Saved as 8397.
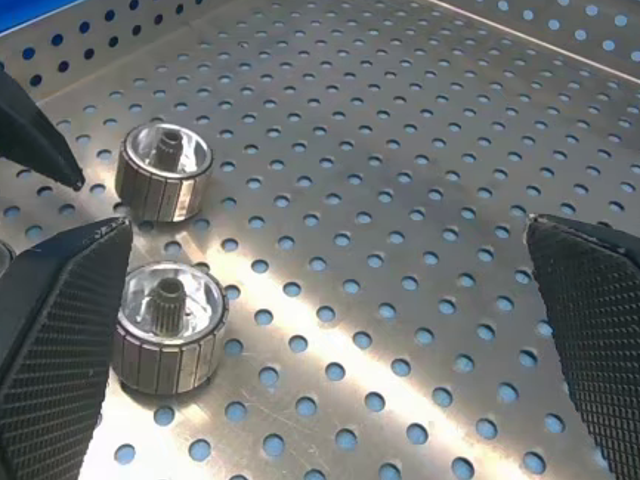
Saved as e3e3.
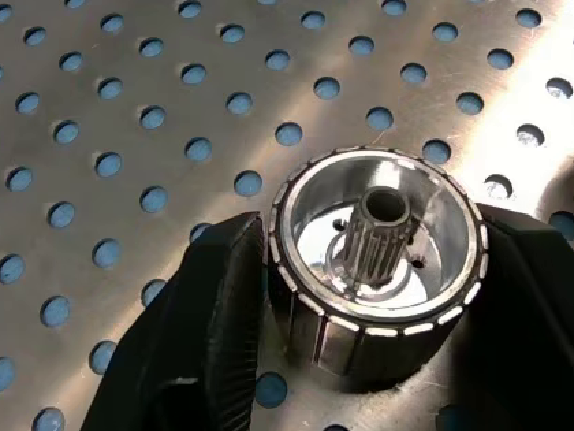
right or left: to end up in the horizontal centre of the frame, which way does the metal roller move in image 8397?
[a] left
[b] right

[b] right

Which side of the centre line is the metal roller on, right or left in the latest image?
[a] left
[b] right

[b] right

